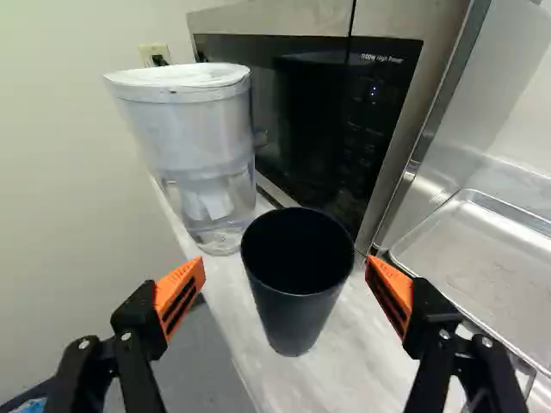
Operator: how far away is the shallow metal tray at pixel (490, 254) from the camera in this shot
(in cm) Round it. Write numbers in words.
Robot: thirty-six centimetres
Operator: Can you tell me whether the microwave at pixel (319, 129) or the surface at (327, 30) is closer to the camera?
Robot: the surface at (327, 30)
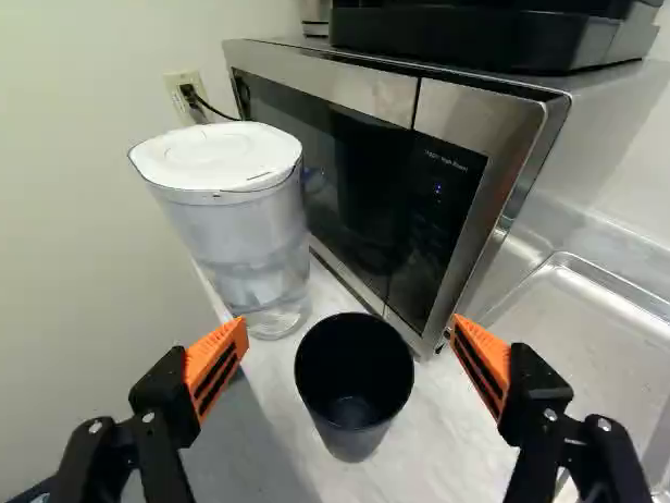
Operator: how far away is the jug at pixel (245, 232) from the camera in this shot
(in cm) Round it. Write numbers in words.
Robot: twenty-four centimetres
Operator: Can you tell me whether the microwave at pixel (424, 192) or the counter at pixel (451, 442) is closer to the camera?
Robot: the microwave
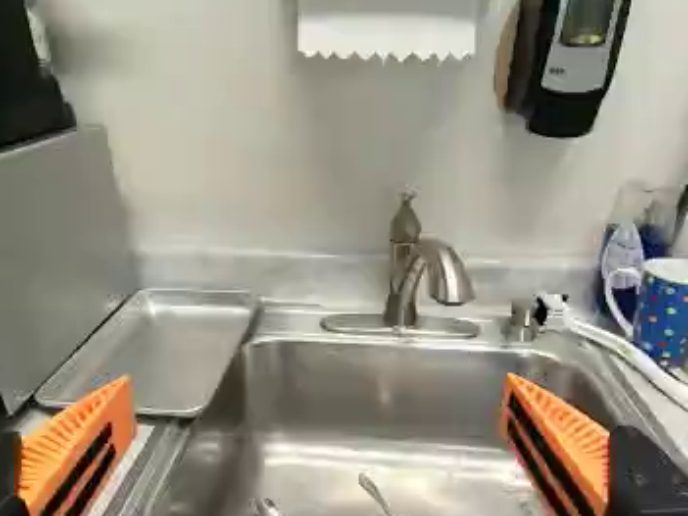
Operator: how far away is the shallow metal tray at pixel (161, 348) from the camera in this shot
(in cm) Round it. Write numbers in words.
Robot: seventy-two centimetres
Operator: Can you tell me whether the surface at (373, 0) or the surface at (422, 142) is closer to the camera?
Robot: the surface at (373, 0)
